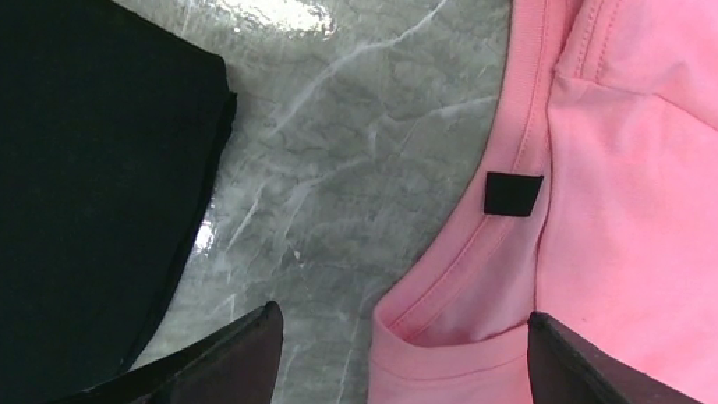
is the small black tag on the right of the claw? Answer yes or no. yes
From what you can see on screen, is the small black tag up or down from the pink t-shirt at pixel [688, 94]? down
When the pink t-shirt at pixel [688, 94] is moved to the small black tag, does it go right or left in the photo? left
